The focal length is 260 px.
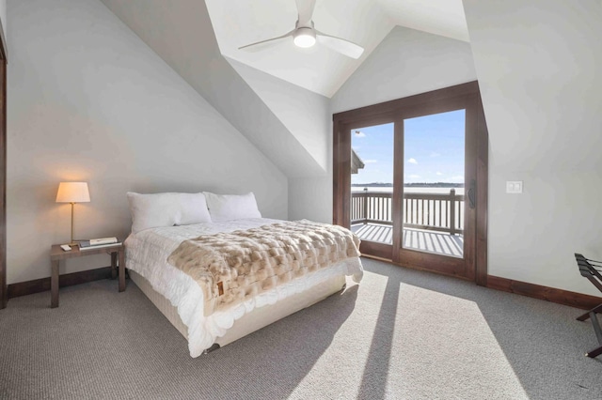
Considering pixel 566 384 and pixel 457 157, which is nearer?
pixel 566 384

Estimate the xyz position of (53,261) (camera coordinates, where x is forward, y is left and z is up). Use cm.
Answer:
(230, 215, -54)

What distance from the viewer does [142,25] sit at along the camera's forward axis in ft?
10.1

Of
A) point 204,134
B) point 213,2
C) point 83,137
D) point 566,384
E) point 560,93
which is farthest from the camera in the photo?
point 204,134

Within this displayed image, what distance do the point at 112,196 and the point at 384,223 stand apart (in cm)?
423

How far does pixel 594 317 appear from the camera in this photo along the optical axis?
6.23ft

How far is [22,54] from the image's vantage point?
2580mm

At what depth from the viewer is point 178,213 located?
3018 mm

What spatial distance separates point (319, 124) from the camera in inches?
163

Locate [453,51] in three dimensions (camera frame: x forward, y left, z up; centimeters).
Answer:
(299, -173, 168)

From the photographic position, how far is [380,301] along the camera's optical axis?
2463 mm

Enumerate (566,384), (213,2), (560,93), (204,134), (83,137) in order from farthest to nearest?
1. (204,134)
2. (83,137)
3. (213,2)
4. (560,93)
5. (566,384)

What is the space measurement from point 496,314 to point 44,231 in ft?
14.3

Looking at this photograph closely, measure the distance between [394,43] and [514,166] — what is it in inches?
83.2

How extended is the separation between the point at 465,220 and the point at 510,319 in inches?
47.0

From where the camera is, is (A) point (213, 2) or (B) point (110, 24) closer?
(A) point (213, 2)

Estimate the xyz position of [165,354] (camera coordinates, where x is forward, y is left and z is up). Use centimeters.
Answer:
(170, 87, -99)

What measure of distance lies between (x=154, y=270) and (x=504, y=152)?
11.1 feet

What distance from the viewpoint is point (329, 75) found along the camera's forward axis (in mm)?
3820

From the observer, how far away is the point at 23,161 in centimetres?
259

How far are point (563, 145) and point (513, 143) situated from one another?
1.14 ft

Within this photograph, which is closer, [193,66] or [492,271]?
[492,271]

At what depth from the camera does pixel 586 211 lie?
2338 millimetres
